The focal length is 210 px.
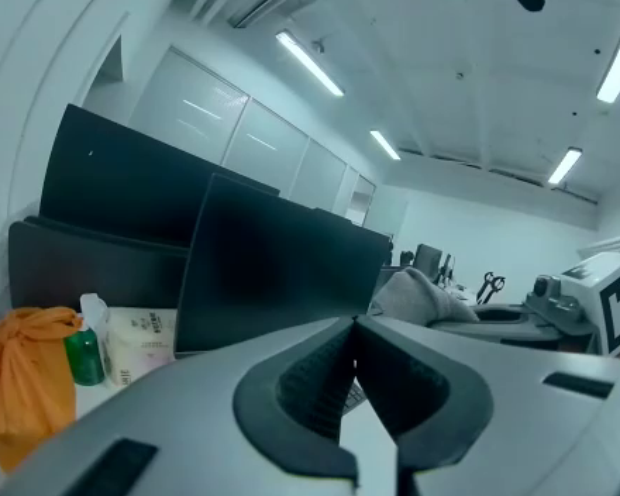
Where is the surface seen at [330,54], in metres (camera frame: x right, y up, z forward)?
(0.192, 2.961, 2.488)

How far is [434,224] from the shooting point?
4.317 metres

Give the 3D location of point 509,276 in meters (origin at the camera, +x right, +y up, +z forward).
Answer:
(3.994, -0.757, 3.248)

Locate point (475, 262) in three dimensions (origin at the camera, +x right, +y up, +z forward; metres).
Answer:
(3.449, -0.426, 3.707)

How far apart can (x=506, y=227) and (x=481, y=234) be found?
588 millimetres

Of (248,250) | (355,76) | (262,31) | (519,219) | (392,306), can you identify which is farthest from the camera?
(519,219)

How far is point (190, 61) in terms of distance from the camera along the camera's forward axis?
1.782m

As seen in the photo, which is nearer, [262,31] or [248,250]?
[248,250]

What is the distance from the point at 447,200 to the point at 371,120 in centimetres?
258.3

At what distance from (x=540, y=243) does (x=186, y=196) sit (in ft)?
18.081

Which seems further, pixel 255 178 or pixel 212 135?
pixel 255 178

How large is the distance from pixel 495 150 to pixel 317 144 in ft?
11.733

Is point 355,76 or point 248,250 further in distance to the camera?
point 355,76

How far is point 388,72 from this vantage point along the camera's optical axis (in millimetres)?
2386

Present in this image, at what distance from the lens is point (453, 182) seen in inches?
161.43

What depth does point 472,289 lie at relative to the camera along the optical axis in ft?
12.109

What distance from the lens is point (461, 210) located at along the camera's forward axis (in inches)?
155.69

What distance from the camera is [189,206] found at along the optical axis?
0.534 metres

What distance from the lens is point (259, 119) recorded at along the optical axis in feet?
8.595

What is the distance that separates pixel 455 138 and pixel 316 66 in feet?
10.665

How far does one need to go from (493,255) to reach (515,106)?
299.1 cm

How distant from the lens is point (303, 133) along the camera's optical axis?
3.154 metres

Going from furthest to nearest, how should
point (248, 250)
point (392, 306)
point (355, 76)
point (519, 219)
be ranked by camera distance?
point (519, 219), point (355, 76), point (248, 250), point (392, 306)
